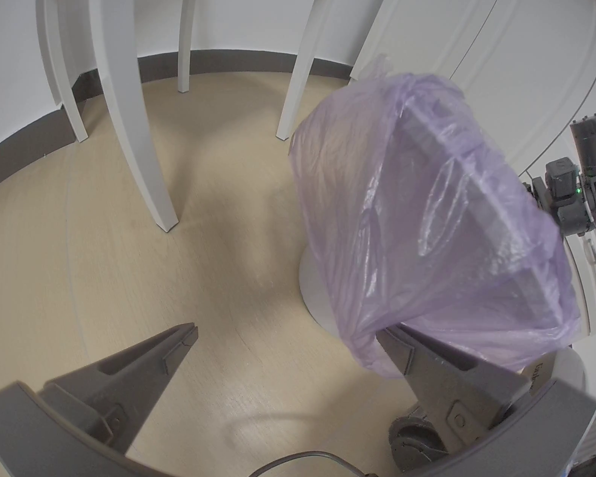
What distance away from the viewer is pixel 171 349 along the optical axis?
0.067 m

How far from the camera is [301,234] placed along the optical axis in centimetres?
31.9

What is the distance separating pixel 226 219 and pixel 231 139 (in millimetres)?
217

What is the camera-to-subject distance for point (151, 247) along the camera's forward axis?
0.228m

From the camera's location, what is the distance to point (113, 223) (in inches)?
8.66

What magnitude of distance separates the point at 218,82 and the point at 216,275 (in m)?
0.680

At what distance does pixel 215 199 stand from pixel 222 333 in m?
0.205

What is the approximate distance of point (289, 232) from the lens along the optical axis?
314 millimetres

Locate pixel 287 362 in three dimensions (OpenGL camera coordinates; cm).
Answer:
(-1.1, -15.4, -22.1)

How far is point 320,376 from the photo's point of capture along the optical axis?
22.2 cm

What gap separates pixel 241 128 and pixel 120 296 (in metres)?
0.421

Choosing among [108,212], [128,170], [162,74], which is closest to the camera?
[108,212]

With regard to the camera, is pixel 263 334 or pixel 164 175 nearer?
pixel 263 334

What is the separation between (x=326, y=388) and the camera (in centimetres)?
21.7

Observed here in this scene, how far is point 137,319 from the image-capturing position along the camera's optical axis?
0.182 m

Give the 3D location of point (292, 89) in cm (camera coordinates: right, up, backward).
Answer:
(-0.6, 30.7, -34.0)

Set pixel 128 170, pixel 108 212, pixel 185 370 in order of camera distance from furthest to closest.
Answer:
1. pixel 128 170
2. pixel 108 212
3. pixel 185 370

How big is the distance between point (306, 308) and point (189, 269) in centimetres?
16.7

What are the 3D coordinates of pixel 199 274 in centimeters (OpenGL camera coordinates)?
(-12.8, -4.8, -23.6)

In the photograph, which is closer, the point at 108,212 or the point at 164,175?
the point at 108,212

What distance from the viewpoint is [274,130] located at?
449 mm

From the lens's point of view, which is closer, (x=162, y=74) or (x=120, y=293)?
(x=120, y=293)

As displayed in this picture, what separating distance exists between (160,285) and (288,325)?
172 millimetres
